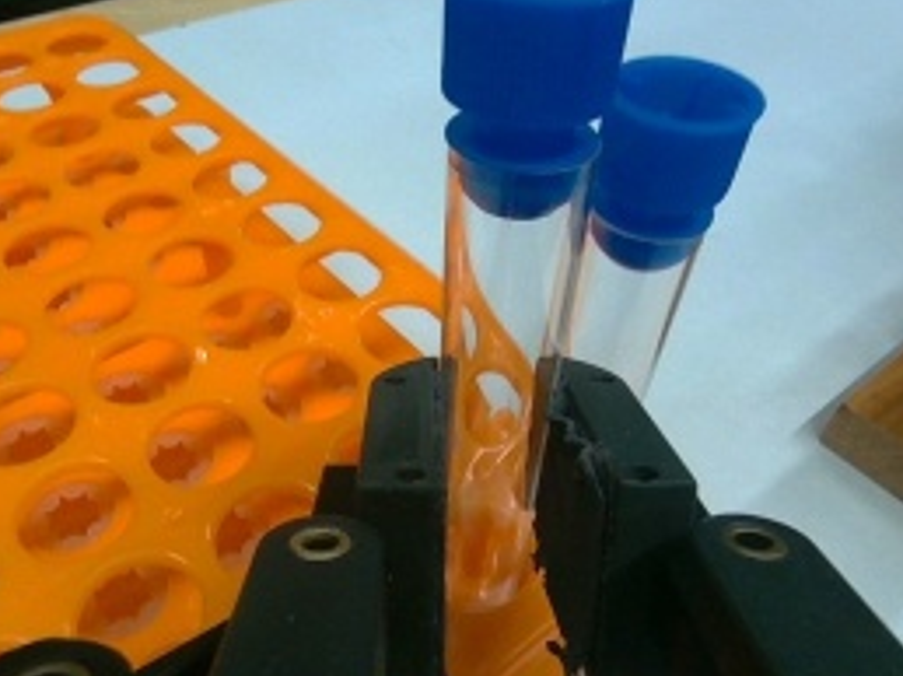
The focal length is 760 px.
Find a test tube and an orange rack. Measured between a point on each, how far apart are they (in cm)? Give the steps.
Test tube: pixel (684, 110), depth ≈ 7.9 cm
Orange rack: pixel (50, 320), depth ≈ 15.0 cm
Difference across the image ≈ 10.2 cm
Depth difference = 15.0 - 7.9 = 7.1 cm
Distance = sqrt(difference across the image^2 + depth difference^2) = sqrt(10.2^2 + 7.1^2) = 12.4 cm
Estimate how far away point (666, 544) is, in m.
0.075
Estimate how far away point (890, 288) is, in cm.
24.4
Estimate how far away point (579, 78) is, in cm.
6.0
